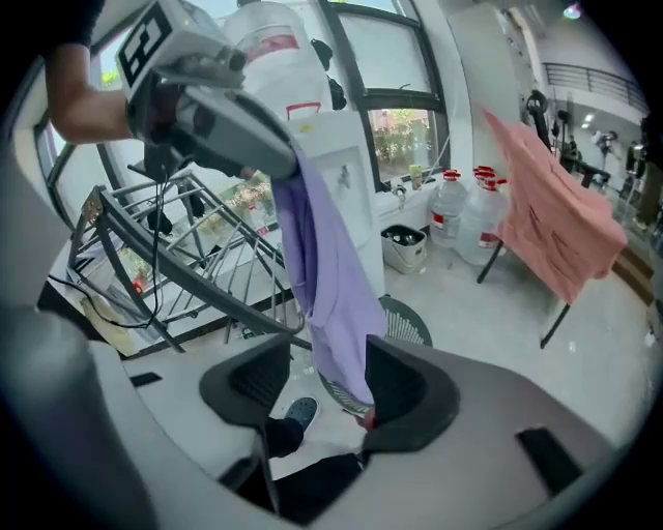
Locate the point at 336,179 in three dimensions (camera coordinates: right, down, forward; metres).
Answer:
(0.020, -0.241, 0.433)

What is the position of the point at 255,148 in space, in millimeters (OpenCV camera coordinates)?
(-48, -73, 84)

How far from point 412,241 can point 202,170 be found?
1.39m

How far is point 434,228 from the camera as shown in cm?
99.5

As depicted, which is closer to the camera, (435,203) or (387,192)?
(435,203)

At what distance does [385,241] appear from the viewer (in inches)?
35.66

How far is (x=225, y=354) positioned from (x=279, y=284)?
0.89 m

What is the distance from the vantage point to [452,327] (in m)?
0.59

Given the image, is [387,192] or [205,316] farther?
[387,192]

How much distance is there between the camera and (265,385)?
0.07 m

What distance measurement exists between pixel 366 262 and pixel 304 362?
557 mm

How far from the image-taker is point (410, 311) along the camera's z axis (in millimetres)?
435

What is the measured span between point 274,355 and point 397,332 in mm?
524

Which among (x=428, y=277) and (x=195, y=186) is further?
(x=428, y=277)

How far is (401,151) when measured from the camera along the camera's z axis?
3.689ft

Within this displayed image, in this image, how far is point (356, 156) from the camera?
0.40 meters

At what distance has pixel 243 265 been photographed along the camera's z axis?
0.78 meters
